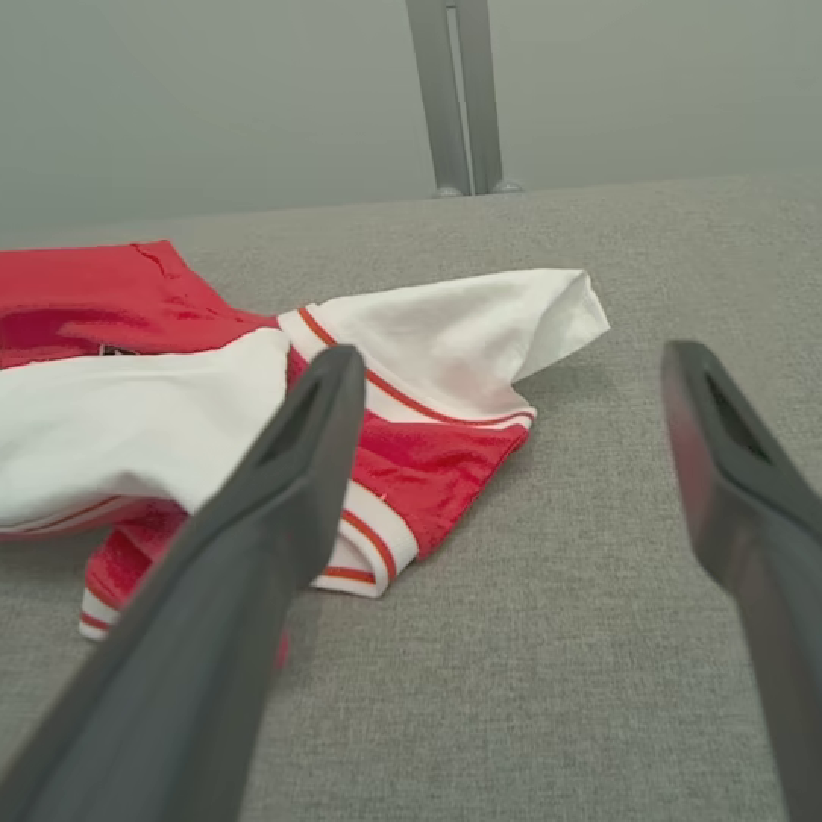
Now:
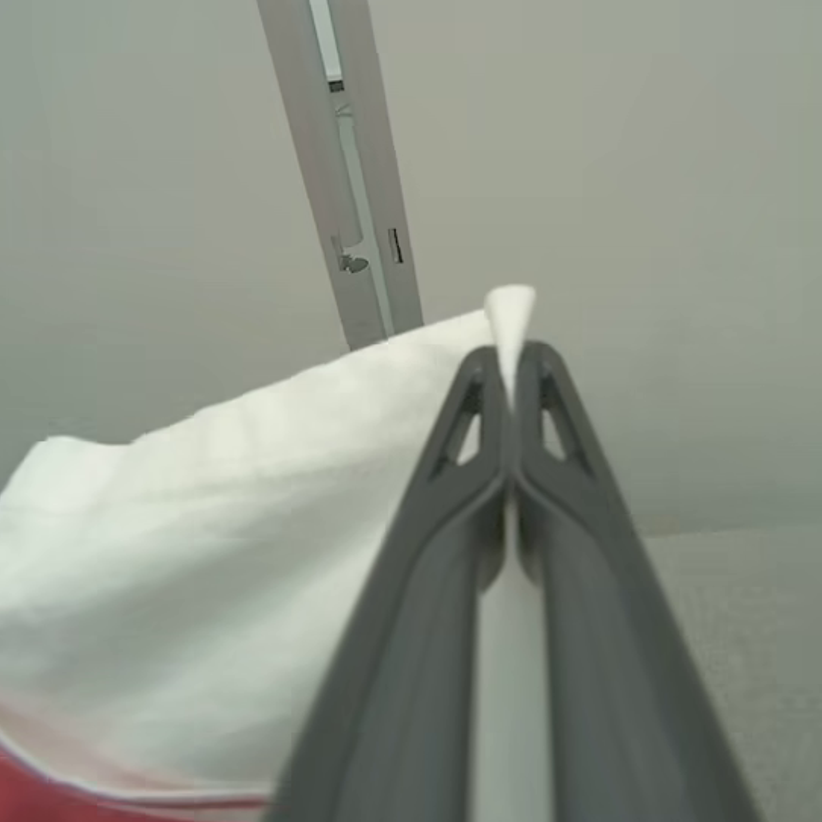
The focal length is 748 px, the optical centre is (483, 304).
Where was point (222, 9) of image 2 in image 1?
out of view
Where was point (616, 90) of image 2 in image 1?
out of view
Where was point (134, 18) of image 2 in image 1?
out of view
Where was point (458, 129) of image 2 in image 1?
out of view
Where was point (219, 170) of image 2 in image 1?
out of view
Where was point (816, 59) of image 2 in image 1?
out of view
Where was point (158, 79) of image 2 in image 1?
out of view
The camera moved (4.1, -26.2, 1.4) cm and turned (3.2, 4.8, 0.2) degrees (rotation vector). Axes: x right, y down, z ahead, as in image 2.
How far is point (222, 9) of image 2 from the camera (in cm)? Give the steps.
Match in image 1: out of view, so can't triangulate
Depth by eye: about 42.7 cm
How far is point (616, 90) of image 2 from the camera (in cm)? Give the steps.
Match in image 1: out of view, so can't triangulate
Depth by eye: about 45.4 cm
